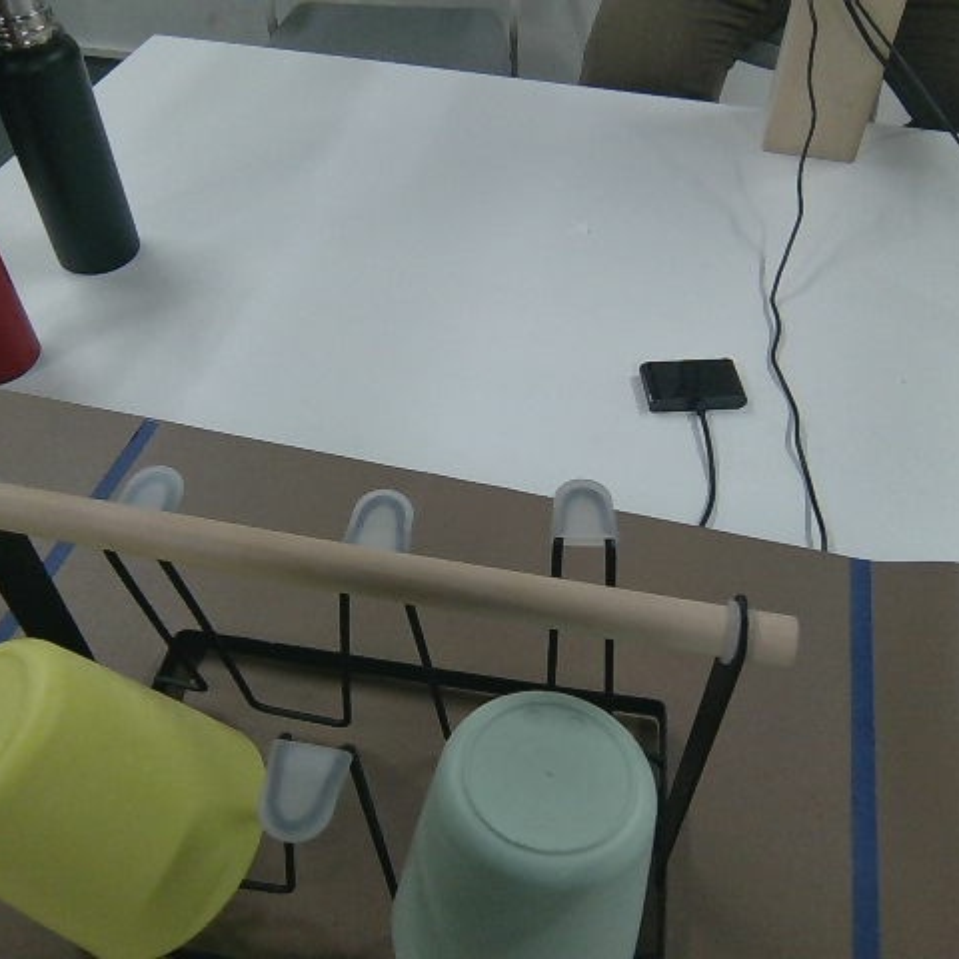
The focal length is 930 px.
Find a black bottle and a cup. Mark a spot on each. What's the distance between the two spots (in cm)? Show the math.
Black bottle: at (32, 60), depth ≈ 67.6 cm
Cup: at (528, 860), depth ≈ 22.7 cm
Difference across the image ≈ 52.9 cm
Depth difference = 67.6 - 22.7 = 44.9 cm
Straight-line distance = sqrt(difference across the image^2 + depth difference^2) = sqrt(52.9^2 + 44.9^2) = 69.4 cm
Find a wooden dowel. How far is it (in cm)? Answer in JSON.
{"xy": [618, 614], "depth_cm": 24.7}
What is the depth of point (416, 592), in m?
0.257
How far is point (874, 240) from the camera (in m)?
0.859
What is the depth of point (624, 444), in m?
0.681
